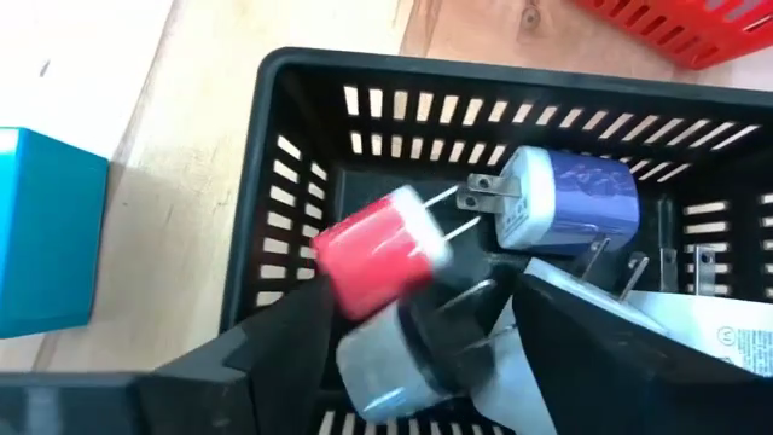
Operator: If the arm reached for the image centre instead of the teal block near 44,236, which way would it need to shift to reach the teal block near 44,236, right or left?
Robot: left
Operator: When swapping the teal block near 44,236 and the lavender plug block near 568,202, which object travels toward the right of the frame: the teal block near 44,236 or the lavender plug block near 568,202?
Robot: the teal block
